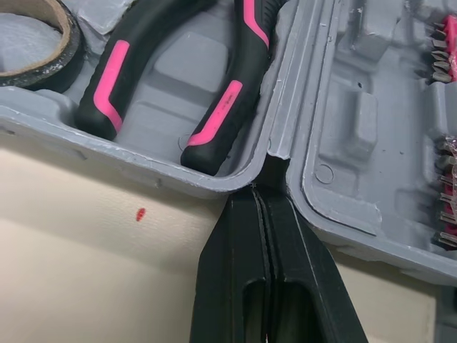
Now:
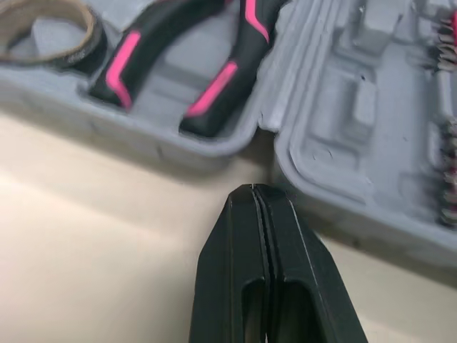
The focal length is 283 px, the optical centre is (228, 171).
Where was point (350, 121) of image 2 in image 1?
moved
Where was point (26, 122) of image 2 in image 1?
out of view
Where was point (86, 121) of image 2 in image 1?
moved
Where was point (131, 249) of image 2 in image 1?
out of view
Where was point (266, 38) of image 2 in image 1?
moved
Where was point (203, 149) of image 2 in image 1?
moved
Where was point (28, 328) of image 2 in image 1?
out of view
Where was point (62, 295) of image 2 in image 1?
out of view
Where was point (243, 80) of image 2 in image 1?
moved
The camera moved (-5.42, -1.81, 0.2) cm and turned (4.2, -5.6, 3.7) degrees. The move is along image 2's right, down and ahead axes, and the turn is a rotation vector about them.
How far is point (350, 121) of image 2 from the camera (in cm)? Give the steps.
Match in image 1: it moved, so can't triangulate
Estimated depth ≈ 10.9 cm
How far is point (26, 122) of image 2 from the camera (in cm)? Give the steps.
Match in image 1: out of view, so can't triangulate
Estimated depth ≈ 10.0 cm
